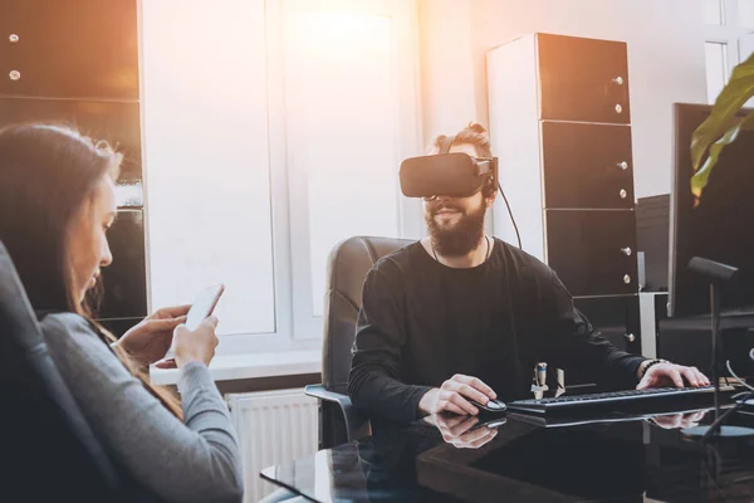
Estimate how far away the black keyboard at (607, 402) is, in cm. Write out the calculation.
Edge pixels: (506, 407), (730, 393)
Actual size ≈ 38.1 cm
Size in pixels = √((730 − 506)² + (407 − 393)²) = 224 px
Focal length ≈ 800 px
Distance = focal length × actual size ÷ size in pixels = 800 × 38.1 ÷ 224 = 136.1 cm
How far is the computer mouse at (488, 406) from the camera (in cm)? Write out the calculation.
Edge pixels: (471, 403), (505, 404)
Actual size ≈ 5.7 cm
Size in pixels = √((505 − 471)² + (404 − 403)²) = 34 px
Distance = focal length × actual size ÷ size in pixels = 800 × 5.7 ÷ 34 = 134.1 cm
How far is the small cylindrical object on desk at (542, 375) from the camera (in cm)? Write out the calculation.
Edge pixels: (541, 362), (541, 386)
Actual size ≈ 6.6 cm
Size in pixels = 386 − 362 = 24 px
Distance = focal length × actual size ÷ size in pixels = 800 × 6.6 ÷ 24 = 220.0 cm
